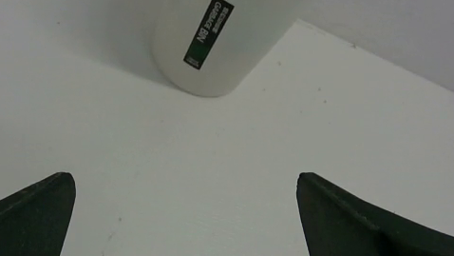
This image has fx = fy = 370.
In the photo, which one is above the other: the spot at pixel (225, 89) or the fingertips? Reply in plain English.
The spot at pixel (225, 89) appears above the fingertips in the photo.
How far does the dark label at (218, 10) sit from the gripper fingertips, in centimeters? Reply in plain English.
The Euclidean distance from the gripper fingertips to the dark label at (218, 10) is 31.7 centimeters.
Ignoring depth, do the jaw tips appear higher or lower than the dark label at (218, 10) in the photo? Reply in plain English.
The jaw tips are lower in the photo.
